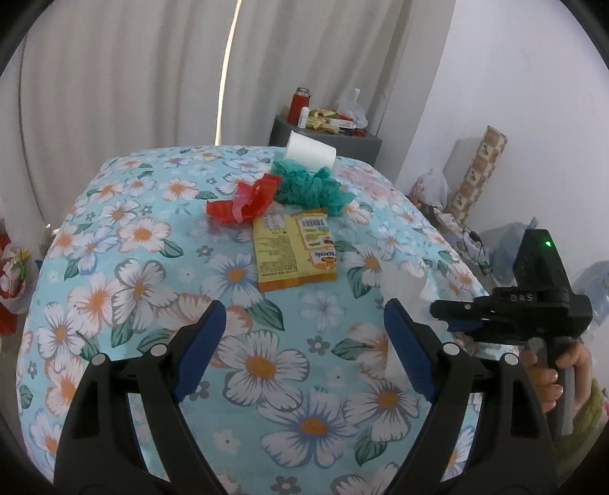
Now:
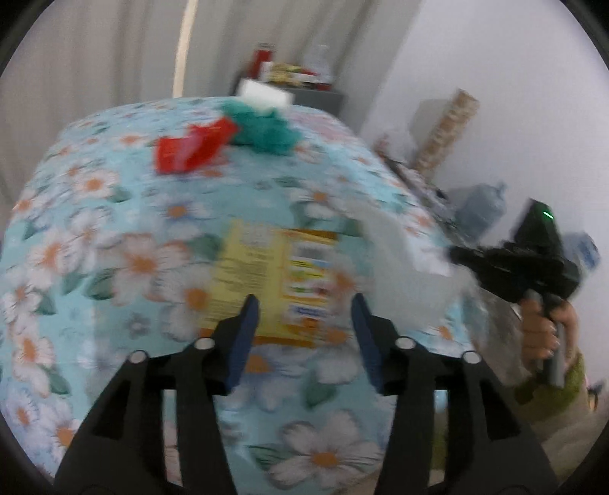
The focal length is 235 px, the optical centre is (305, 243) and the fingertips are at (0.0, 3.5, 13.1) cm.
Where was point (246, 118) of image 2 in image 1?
[297, 177]
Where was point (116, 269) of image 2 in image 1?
[173, 330]
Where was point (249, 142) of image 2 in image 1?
[300, 202]
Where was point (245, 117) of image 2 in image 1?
[297, 176]
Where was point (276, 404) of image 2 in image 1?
[331, 461]
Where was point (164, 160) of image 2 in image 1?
[217, 217]
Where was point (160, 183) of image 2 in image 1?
[214, 241]
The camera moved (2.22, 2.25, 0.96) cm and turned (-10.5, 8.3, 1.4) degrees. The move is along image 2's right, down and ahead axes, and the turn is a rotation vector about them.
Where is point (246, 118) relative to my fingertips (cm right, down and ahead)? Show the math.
Same point in image 1: (297, 177)
Lens distortion: too large to triangulate
Depth by eye ≈ 26.9 cm
Right of the camera ≈ -7.8 cm
Down from the camera ≈ -16.3 cm
From the fingertips = (right, down, depth) − fingertips = (-7.8, -16.3, 26.9) − (0.0, 3.5, 13.1) = (-7.8, -19.8, 13.8) cm
Between the fingers? no
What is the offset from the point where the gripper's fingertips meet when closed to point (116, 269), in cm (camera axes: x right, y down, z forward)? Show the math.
Same point in image 1: (173, 330)
Lens distortion: too large to triangulate
Depth by eye ≈ 13.5 cm
Right of the camera ≈ -14.4 cm
Down from the camera ≈ 2.0 cm
From the fingertips = (right, down, depth) − fingertips = (-14.4, 2.0, 13.5) − (0.0, 3.5, 13.1) = (-14.4, -1.5, 0.4) cm
Between the fingers? no
